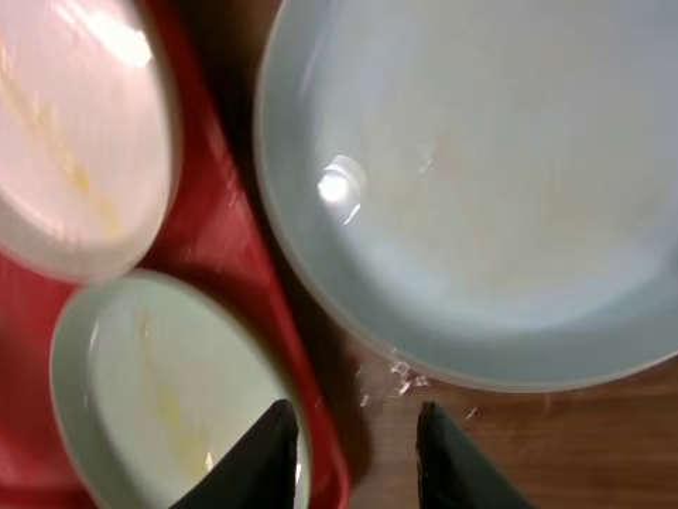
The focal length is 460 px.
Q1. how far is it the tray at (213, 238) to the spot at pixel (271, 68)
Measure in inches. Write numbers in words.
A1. three inches

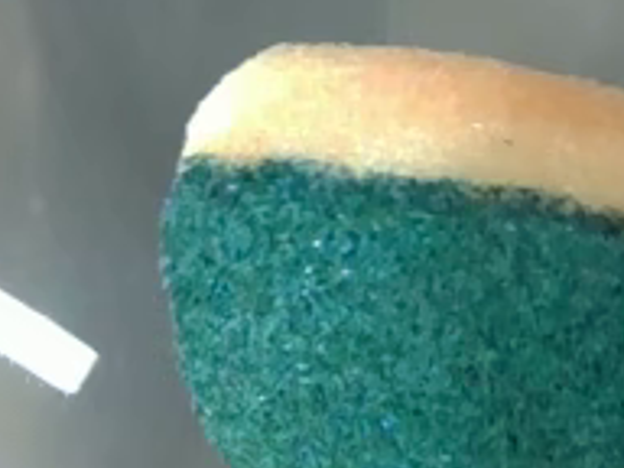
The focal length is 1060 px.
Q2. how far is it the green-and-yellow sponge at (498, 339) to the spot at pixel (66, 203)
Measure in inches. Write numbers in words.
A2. five inches

